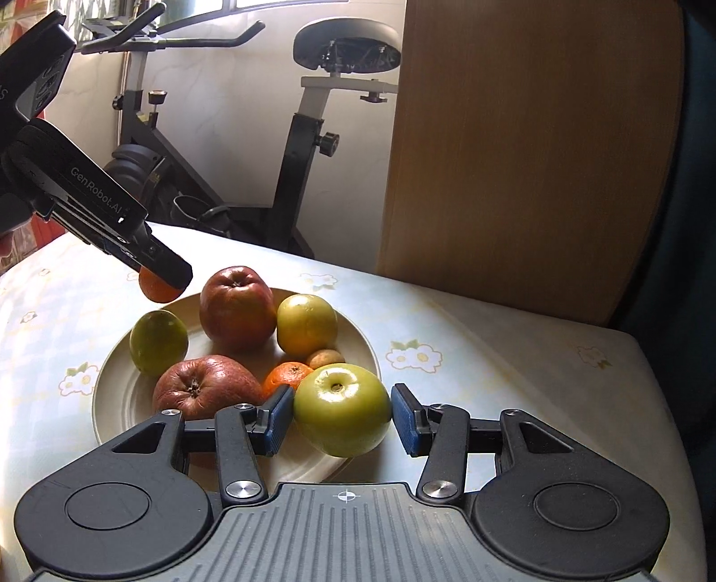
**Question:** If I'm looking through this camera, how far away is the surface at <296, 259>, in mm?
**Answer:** 383

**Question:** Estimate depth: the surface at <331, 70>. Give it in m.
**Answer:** 0.530

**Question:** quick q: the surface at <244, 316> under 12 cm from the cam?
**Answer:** No.

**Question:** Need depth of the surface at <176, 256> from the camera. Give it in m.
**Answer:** 0.172

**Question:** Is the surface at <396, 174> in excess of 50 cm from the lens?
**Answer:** No.

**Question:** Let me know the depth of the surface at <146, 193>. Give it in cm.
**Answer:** 77.4

